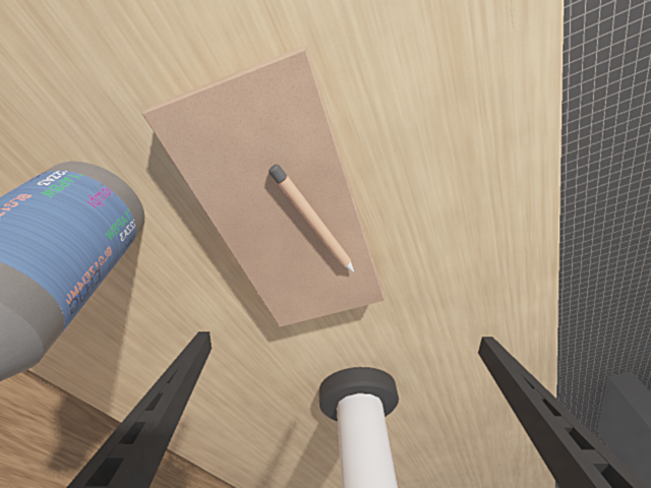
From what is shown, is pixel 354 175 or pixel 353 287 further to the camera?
pixel 353 287

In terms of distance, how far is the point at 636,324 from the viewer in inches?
60.55

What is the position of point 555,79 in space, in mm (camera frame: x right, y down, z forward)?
(133, -95, 182)

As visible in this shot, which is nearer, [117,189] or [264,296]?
[117,189]

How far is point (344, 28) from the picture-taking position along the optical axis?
165mm

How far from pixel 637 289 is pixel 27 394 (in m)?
2.029

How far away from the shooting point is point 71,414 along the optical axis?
50.9 centimetres

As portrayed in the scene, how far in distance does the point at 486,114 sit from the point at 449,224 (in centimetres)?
7.9

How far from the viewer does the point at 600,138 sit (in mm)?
987

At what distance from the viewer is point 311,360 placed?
335 millimetres

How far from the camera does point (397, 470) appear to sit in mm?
522

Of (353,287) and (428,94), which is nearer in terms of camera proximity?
(428,94)

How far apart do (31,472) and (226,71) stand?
603mm

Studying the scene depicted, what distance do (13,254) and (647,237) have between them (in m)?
1.754

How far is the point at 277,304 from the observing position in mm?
250

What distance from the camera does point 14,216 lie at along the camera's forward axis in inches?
5.90

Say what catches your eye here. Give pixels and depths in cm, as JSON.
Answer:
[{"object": "bottle", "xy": [58, 253], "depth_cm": 15.2}, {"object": "box", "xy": [251, 204], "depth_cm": 19.8}, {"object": "pen", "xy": [309, 215], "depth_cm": 19.5}]

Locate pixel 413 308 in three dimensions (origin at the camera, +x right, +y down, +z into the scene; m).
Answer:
(0.081, 0.060, 0.292)
